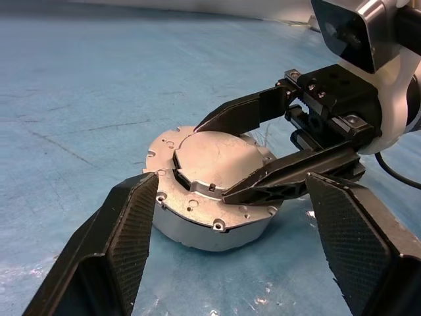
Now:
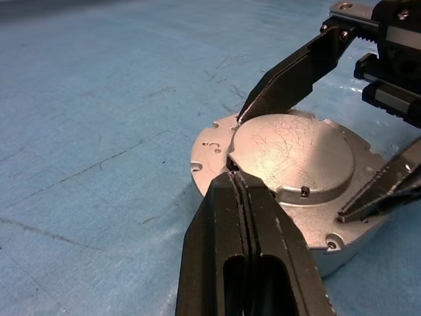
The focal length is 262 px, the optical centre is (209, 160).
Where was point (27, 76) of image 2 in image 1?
[81, 61]
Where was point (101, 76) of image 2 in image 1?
[134, 72]
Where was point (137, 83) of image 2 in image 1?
[158, 84]
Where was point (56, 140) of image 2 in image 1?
[92, 105]
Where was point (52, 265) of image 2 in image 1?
[73, 170]
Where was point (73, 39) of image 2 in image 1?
[120, 42]
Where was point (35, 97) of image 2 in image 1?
[84, 76]
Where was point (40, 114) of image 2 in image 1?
[85, 87]
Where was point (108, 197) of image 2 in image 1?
[116, 145]
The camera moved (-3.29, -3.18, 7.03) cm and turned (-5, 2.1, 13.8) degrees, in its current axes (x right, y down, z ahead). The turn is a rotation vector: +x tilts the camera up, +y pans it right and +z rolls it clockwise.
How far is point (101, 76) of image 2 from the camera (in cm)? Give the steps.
Match in image 1: (134, 72)
Lens distortion: small
Without the rotation = (134, 72) rotated by (5, -2.1, -13.8) degrees = (98, 67)
Shift in y = 67 - 76 = -9 px, too small to triangulate
Estimated depth: about 25.0 cm
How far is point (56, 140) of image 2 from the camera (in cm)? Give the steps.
Match in image 1: (92, 105)
Lens distortion: small
Without the rotation = (92, 105) rotated by (5, -2.1, -13.8) degrees = (65, 112)
Shift in y = 112 - 140 = -28 px
Pixels from centre = 112 - 160 = -48 px
Depth = (focal length * move down - pixels from centre * move ahead) / shift = (262 * (-3.18) - (-48) * 7.03) / (-28) = (-833.16 - (-337.44)) / (-28) = -495.72 / (-28) = 17.7 cm
